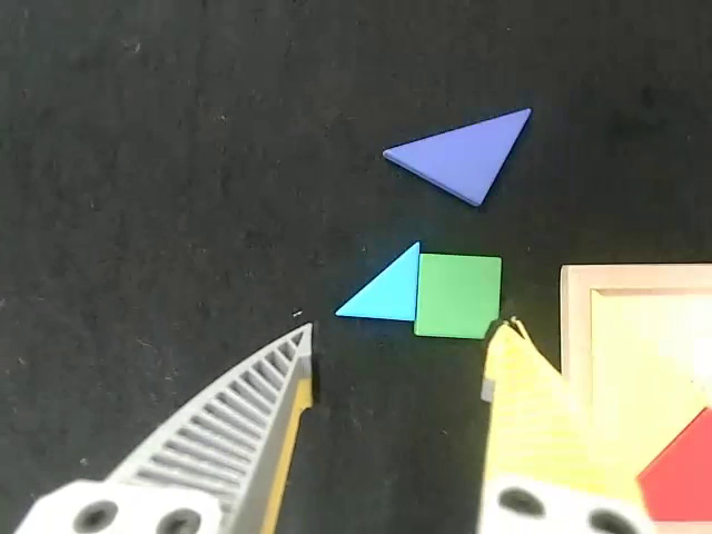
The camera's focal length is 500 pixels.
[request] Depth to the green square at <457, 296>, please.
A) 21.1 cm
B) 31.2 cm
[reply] A
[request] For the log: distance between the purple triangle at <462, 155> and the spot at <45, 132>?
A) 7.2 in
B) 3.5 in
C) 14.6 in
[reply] A
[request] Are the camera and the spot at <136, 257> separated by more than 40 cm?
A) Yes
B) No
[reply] B
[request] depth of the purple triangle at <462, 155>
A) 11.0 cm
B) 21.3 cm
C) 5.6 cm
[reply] B
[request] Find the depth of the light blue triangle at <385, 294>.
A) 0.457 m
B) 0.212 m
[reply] B
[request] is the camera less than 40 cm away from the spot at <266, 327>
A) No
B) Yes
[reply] B
